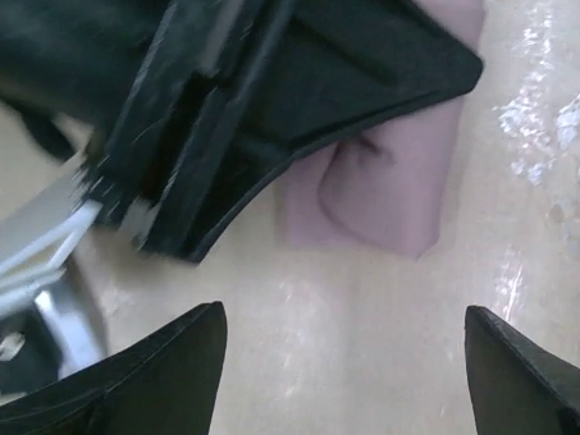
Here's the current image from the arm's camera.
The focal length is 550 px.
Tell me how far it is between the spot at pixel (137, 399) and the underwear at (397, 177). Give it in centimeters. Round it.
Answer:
13
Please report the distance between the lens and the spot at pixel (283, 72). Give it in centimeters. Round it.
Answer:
16
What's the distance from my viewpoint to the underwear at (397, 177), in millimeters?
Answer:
200
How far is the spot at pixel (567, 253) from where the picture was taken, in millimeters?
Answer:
224
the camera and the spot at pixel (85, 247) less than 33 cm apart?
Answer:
Yes
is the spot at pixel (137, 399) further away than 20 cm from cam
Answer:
No
